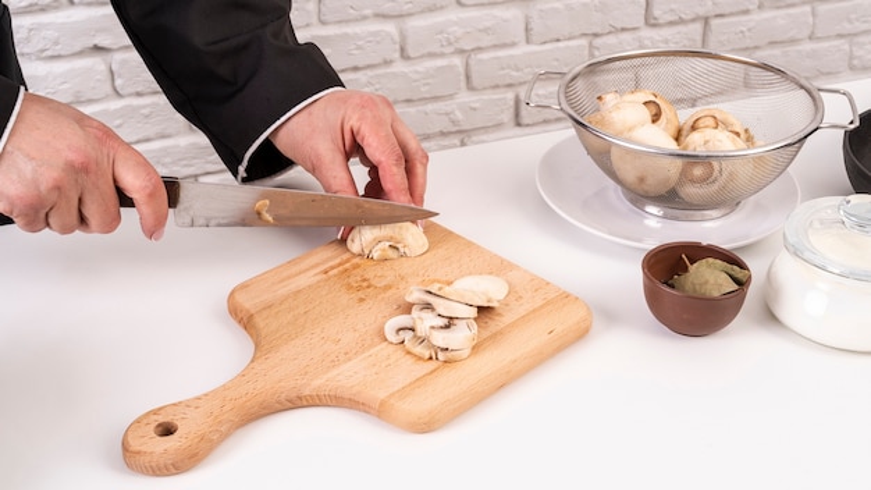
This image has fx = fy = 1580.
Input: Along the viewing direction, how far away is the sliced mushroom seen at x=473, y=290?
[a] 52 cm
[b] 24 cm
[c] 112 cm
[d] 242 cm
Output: c
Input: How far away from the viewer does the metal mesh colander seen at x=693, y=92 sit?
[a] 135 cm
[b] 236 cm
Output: a
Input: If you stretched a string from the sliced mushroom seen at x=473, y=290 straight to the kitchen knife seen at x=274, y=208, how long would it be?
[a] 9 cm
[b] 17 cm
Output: b
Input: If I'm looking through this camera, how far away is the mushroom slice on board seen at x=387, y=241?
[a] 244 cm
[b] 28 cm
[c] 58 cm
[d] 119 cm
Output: d
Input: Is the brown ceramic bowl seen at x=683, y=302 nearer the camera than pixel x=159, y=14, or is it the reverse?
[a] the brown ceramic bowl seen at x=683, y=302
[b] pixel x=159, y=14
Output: a
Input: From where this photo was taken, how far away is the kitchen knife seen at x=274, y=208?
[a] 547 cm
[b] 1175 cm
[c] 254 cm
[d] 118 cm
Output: d
